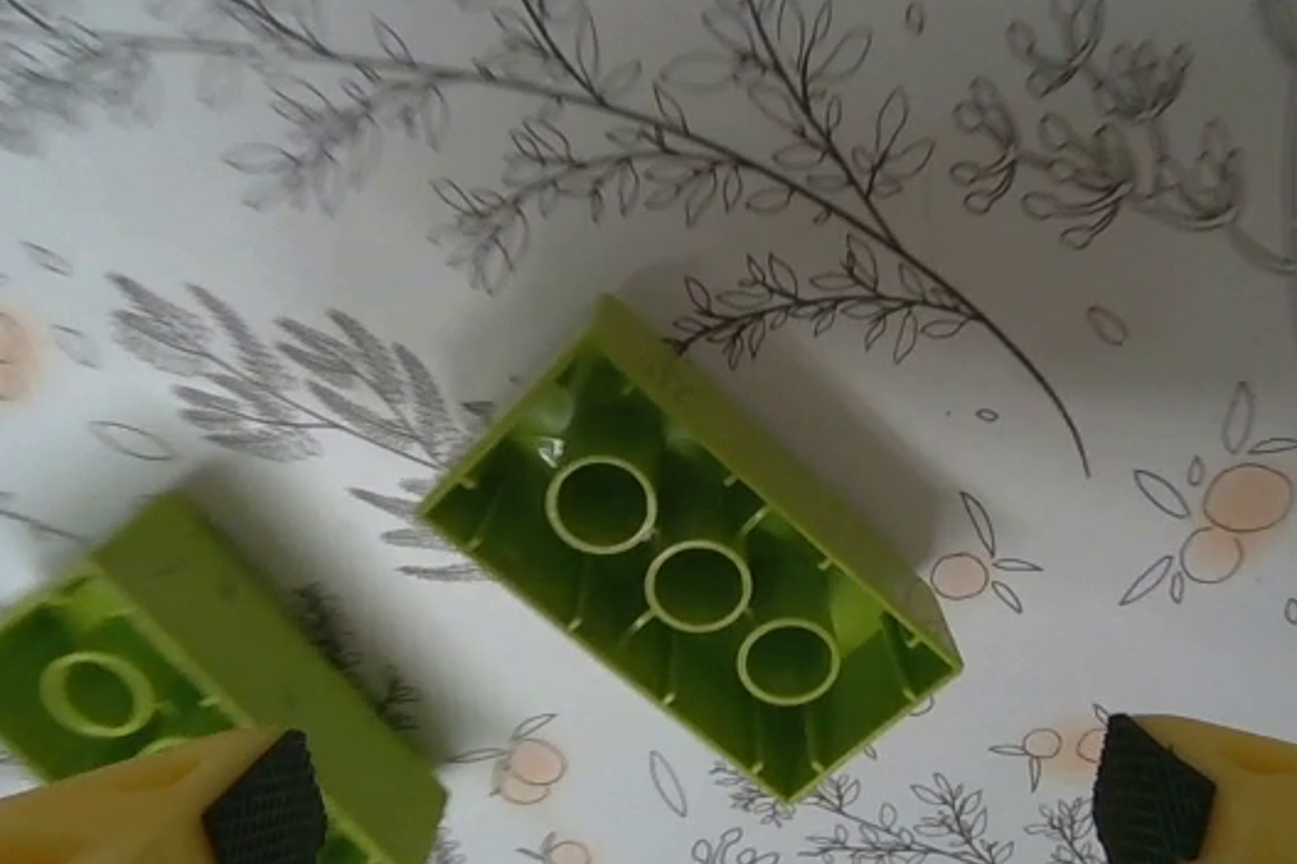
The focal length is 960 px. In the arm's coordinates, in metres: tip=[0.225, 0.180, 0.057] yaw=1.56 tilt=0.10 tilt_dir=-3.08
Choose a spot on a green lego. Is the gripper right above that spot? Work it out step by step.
Green lego: at (636, 510)
Where the gripper would land: (706, 613)
Offset right in the picture ≈ -0.008 m
Offset up in the picture ≈ 0.013 m
Picture right, in the arm's axes = (cos(yaw), sin(yaw)) = (cos(1.56), sin(1.56)) = (0.011, 1.000)
Picture up, in the arm's axes = (-sin(yaw), cos(yaw)) = (-1.000, 0.011)
Move = offset right * picture right + offset up * picture up = -0.008 * (0.011, 1.000) + 0.013 * (-1.000, 0.011) = (-0.013, -0.008) m
New position = tip + move = (0.225, 0.180) + (-0.013, -0.008) = (0.212, 0.172) m
Distance to move = sqrt((-0.013)^2 + (-0.008)^2) = 0.015 m
Lined up (within 0.02 m)? 0.015 < 0.02, so yes
